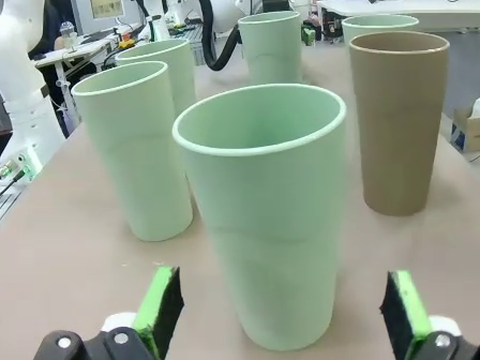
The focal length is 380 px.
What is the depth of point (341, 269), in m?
0.304
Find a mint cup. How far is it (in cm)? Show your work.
Location: (274, 276)
Edge pixels: (203, 218), (342, 216)
Span in the image = √((342 - 203)² + (218 - 216)²) = 139 px
Real span ≈ 7.4 cm
Depth = focal length · real span / span in the image = 380 · 7.4 / 139 = 20.2 cm
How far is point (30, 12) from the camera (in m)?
0.712
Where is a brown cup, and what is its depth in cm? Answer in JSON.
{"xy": [399, 65], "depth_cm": 27.1}
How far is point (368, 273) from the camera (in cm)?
29.4
